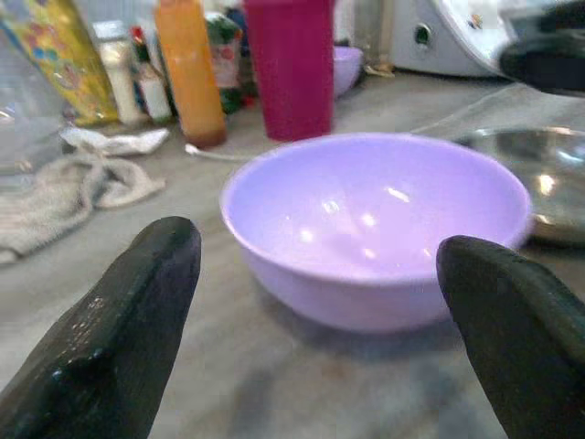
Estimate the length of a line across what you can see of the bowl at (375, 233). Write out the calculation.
Real size ≈ 12.0 cm
Endpoints: (230, 233), (526, 233)
Size in the image = 526 - 230 = 296 px
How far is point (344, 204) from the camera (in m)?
0.247
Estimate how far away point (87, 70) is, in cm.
49.6
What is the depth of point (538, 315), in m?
0.064
